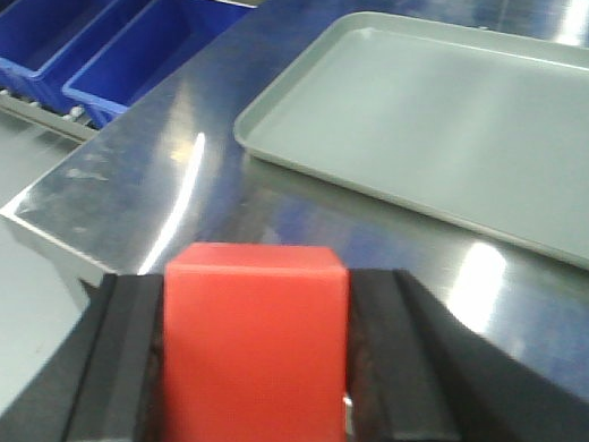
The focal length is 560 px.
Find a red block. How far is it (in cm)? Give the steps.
Pixel: (255, 313)
Edge pixels: (164, 346), (344, 346)
Apparent span = 344 − 164 = 180 px
Physical span ≈ 3.1 cm
Depth = focal length × physical span / apparent span = 560 × 3.1 / 180 = 9.6 cm
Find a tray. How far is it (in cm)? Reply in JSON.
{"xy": [481, 130], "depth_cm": 43.3}
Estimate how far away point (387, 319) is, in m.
0.094
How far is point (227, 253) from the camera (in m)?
0.107
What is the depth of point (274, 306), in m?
0.096
